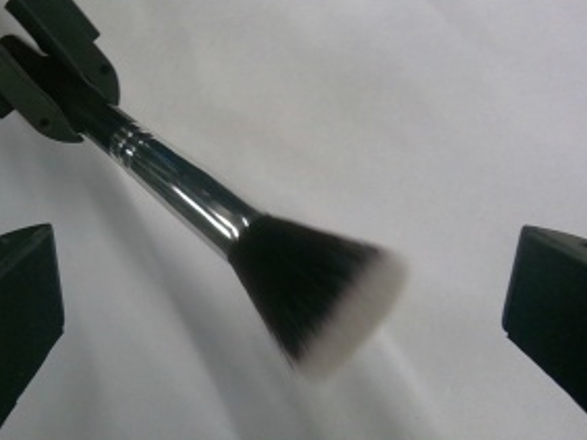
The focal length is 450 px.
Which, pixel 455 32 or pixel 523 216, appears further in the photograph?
pixel 455 32

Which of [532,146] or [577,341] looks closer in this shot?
[577,341]

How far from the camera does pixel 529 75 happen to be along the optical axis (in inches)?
7.91

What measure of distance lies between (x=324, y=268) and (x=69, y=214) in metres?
0.12

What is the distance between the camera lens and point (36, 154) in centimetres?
17.8

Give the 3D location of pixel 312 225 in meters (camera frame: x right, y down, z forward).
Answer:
(0.006, 0.002, 0.172)

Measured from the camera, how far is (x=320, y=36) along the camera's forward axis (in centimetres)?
20.5

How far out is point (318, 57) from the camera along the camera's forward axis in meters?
0.20

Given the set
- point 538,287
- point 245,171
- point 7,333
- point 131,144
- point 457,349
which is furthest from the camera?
point 245,171

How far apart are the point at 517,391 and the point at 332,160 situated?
0.331 ft

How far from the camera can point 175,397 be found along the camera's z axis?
0.15 metres

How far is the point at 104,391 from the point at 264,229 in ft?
0.32

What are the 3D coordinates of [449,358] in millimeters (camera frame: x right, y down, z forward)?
(51, 46, 158)

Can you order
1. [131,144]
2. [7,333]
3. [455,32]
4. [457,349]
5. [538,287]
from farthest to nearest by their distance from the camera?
[455,32] → [457,349] → [131,144] → [538,287] → [7,333]

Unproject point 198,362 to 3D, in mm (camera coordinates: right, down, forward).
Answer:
(-33, 49, 153)

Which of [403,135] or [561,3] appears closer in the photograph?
[403,135]

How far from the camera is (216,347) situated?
15.5 cm

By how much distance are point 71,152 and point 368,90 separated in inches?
5.02

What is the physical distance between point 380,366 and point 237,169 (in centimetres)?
8.9

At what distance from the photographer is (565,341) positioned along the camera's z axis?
0.08m

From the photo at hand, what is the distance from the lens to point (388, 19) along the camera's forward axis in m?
0.21

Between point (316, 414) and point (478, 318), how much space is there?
0.211 feet

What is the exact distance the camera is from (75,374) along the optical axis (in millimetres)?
149
